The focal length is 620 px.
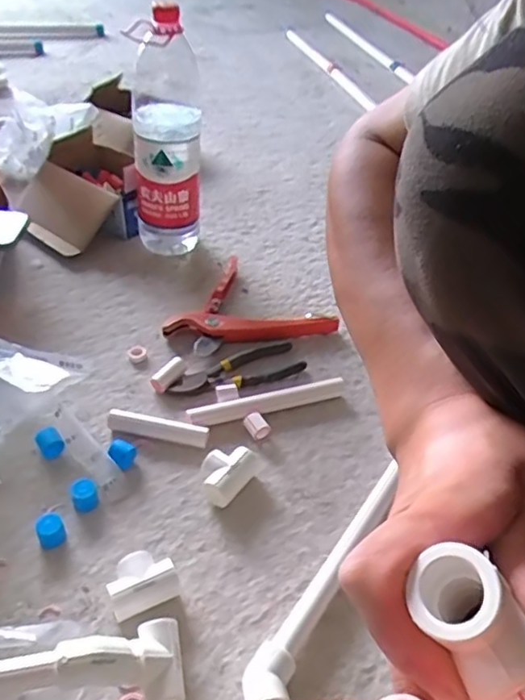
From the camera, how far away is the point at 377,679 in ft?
1.566

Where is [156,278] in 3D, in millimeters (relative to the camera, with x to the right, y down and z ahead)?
(-146, -99, 852)

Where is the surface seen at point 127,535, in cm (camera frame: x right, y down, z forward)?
(-12.0, 16.5, 55.6)

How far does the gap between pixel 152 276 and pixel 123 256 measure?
6.9 centimetres

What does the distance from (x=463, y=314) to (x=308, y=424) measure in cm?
44.9

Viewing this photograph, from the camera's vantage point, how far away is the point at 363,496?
60.0cm

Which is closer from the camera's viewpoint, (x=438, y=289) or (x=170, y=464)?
(x=438, y=289)

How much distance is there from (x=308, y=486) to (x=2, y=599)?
28.2cm

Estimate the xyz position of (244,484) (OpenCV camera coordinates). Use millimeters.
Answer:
(-17, 127, 593)

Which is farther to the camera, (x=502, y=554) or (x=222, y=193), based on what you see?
(x=222, y=193)

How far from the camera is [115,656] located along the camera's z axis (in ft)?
1.383

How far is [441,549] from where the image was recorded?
0.663 ft

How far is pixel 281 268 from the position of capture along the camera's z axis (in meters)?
0.889

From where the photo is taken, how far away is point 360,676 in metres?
0.479

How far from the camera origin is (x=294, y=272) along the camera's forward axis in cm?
88.0

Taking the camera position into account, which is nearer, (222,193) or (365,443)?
(365,443)

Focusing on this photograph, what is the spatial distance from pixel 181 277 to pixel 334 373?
0.273 m

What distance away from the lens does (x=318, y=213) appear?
101.5cm

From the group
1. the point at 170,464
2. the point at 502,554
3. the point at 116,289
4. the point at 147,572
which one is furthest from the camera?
the point at 116,289

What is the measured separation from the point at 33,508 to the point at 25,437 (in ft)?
0.260

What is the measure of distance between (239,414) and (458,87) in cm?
47.2

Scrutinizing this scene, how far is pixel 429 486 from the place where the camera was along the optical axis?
0.233m

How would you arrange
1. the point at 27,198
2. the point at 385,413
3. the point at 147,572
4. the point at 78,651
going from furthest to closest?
1. the point at 27,198
2. the point at 147,572
3. the point at 78,651
4. the point at 385,413
